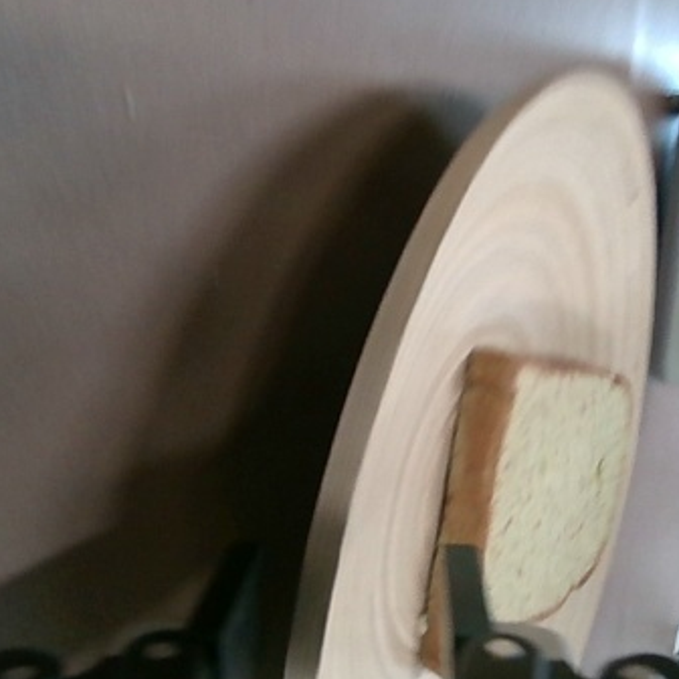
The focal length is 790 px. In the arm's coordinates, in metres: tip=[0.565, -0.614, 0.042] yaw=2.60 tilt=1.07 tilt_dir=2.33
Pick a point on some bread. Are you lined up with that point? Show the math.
Bread: at (542, 445)
Going straight down, the gripper lands at: (338, 612)
Error right in the picture ≈ 0.120 m
Error up in the picture ≈ -0.015 m (measured in the arm's xy plane; from this camera angle, the point appears above the landing spot)
Picture right, in the arm's axes = (cos(yaw), sin(yaw)) = (cos(2.60), sin(2.60)) = (-0.857, 0.516)
Picture up, in the arm's axes = (-sin(yaw), cos(yaw)) = (-0.516, -0.857)
Move = error right · picture right + error up · picture up = 0.120 · (-0.857, 0.516) + (-0.015) · (-0.516, -0.857) = (-0.095, 0.075) m
Goal = tip + move = (0.565, -0.614) + (-0.095, 0.075) = (0.470, -0.539) m
Length of the move = √((-0.095)² + 0.075²) = 0.121 m
Lined up (within 0.02 m)? 0.121 ≥ 0.02, so no
